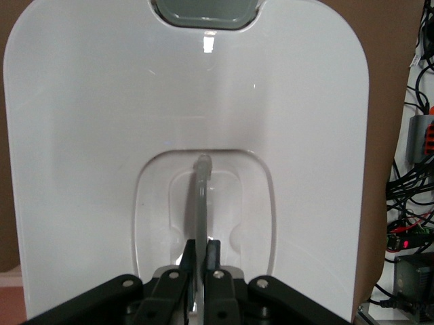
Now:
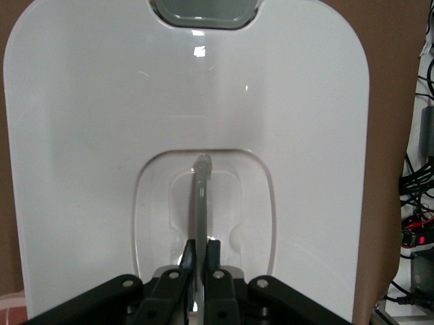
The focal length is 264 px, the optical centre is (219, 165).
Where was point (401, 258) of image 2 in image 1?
[385, 262]
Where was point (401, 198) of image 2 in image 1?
[387, 202]
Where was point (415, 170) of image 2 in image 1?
[401, 175]
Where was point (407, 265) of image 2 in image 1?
[391, 269]
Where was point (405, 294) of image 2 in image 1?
[388, 297]
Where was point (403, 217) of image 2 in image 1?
[388, 221]
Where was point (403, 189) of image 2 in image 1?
[389, 194]
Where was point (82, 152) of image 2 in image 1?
[87, 115]
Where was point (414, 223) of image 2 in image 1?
[399, 227]
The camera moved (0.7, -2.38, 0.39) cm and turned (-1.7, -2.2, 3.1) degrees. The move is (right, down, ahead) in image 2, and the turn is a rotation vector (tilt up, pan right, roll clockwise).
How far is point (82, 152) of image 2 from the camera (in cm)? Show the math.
Same point in image 1: (87, 115)
Lens distortion: small
With the camera's turn undone = (87, 115) rotated by (1.7, 2.2, -3.1) degrees = (96, 115)
Shift in y = 115 − 152 = -37 px
Pixels from centre = 115 − 165 = -50 px
Depth = (focal length × move down − pixels from centre × move ahead) ÷ shift = (264 × (-2.38) − (-50) × 0.39) ÷ (-37) = (-628.32 − (-19.5)) ÷ (-37) = -608.82 ÷ (-37) = 16.5 cm
